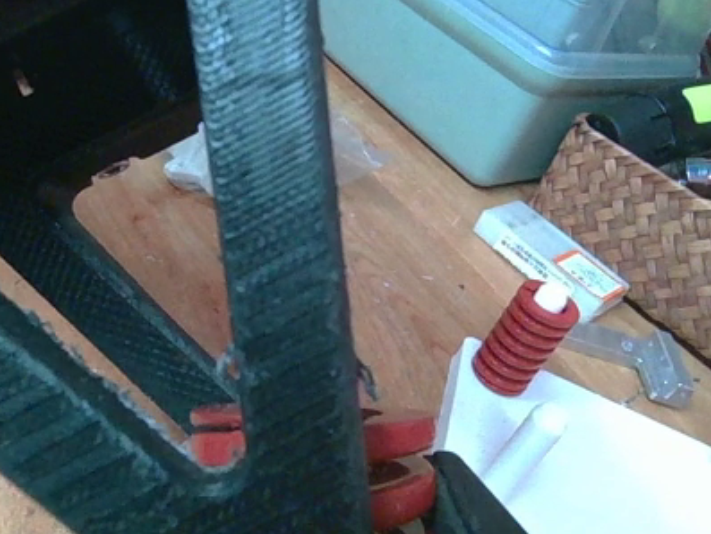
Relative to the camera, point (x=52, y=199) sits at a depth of 10.6 centimeters.
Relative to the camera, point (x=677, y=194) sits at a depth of 43.7 centimeters.
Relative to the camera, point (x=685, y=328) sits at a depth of 45.1 centimeters.
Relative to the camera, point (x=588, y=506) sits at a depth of 31.3 centimeters.
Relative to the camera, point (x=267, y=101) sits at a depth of 5.3 centimeters.
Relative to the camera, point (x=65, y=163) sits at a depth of 10.5 centimeters.
